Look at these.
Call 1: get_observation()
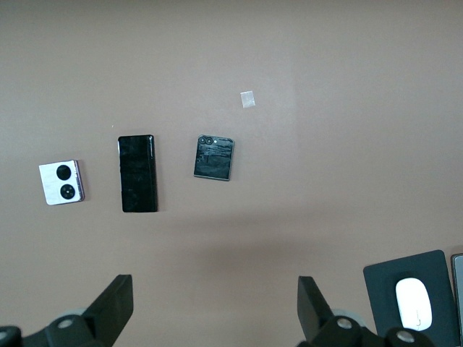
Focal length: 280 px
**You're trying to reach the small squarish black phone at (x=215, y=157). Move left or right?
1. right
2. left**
2. left

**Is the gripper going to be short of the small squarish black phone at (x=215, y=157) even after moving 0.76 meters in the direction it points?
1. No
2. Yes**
1. No

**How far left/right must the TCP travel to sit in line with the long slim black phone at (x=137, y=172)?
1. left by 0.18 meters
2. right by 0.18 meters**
1. left by 0.18 meters

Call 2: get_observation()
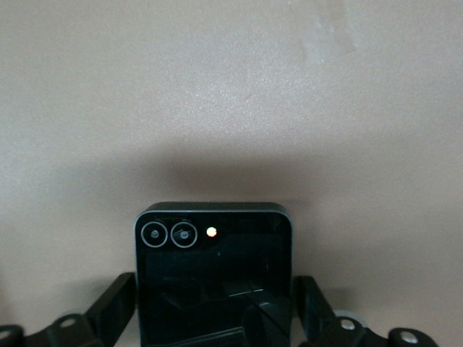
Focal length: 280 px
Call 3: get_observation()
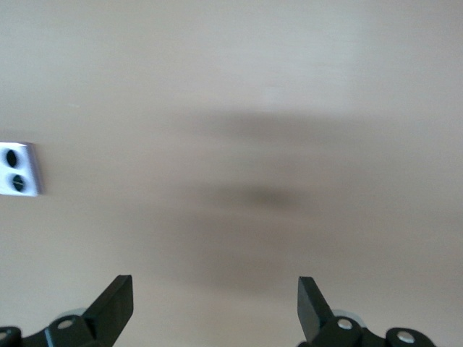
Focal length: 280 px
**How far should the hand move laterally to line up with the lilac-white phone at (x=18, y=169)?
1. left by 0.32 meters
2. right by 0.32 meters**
1. left by 0.32 meters

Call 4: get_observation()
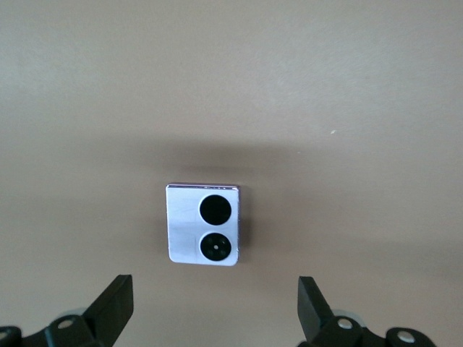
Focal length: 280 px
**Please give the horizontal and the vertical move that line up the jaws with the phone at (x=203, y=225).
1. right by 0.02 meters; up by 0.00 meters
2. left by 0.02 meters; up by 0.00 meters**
2. left by 0.02 meters; up by 0.00 meters

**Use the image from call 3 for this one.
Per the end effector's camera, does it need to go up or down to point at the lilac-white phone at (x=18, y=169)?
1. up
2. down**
1. up

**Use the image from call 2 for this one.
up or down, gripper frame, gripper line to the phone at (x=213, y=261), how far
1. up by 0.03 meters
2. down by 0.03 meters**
1. up by 0.03 meters

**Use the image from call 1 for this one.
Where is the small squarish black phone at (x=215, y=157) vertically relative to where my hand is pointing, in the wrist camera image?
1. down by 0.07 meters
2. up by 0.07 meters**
2. up by 0.07 meters

